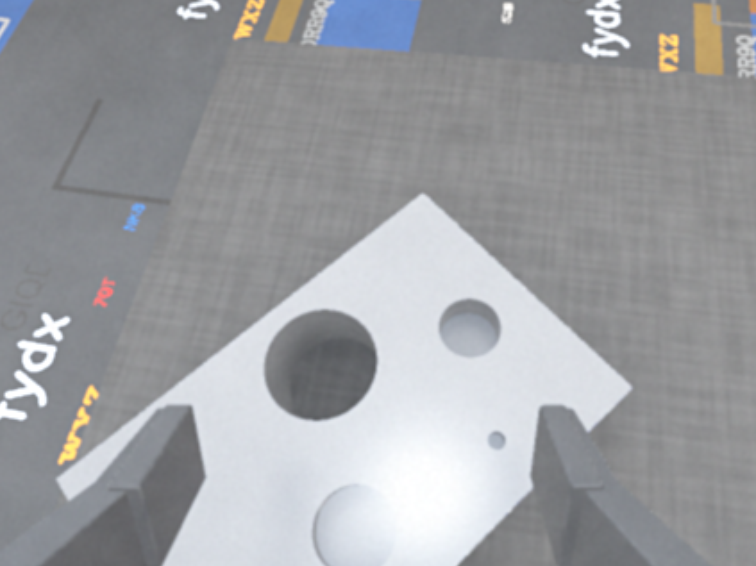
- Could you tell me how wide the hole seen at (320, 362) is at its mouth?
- About 1.8 inches
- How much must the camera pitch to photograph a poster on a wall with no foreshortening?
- About 65°
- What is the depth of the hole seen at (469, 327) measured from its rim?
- About 0.7 inches
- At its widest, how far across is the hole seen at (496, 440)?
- About 0.3 inches
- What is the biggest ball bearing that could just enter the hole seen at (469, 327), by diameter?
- About 1.0 inches
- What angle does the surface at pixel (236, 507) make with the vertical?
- About 90°
